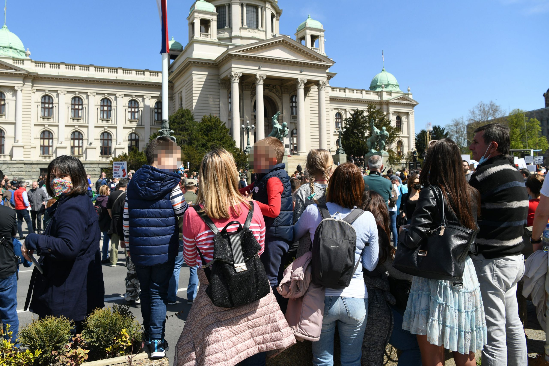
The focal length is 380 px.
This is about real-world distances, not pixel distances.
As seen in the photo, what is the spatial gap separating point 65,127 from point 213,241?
48.5 metres

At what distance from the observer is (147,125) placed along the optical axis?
47.2 m

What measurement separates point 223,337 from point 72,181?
6.81ft

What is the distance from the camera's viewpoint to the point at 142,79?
4712 centimetres

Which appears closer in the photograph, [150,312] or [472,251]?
[472,251]

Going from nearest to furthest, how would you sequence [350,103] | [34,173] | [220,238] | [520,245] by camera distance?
[220,238]
[520,245]
[34,173]
[350,103]

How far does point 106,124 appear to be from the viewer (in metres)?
45.9

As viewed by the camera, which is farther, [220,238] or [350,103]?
[350,103]

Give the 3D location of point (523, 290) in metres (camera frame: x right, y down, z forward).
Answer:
(2.53, 1.10, 3.82)

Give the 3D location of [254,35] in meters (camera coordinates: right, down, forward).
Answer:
(-2.59, -19.24, 49.00)

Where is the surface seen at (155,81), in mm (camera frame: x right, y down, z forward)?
(-15077, -12811, 47562)

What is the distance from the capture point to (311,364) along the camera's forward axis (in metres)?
3.51

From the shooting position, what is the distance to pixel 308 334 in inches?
115

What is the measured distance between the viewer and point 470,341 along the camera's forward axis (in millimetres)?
2971

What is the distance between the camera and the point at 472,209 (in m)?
3.03

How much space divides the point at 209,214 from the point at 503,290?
2.65 m

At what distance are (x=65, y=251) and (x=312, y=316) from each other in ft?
7.10

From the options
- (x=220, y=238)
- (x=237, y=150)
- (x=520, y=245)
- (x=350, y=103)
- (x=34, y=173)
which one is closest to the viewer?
(x=220, y=238)

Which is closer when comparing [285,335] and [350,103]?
[285,335]

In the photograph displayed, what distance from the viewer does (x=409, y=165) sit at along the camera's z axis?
41.6 m

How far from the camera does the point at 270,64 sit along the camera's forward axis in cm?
4131

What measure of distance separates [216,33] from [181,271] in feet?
137

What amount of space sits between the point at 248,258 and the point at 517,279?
2488mm
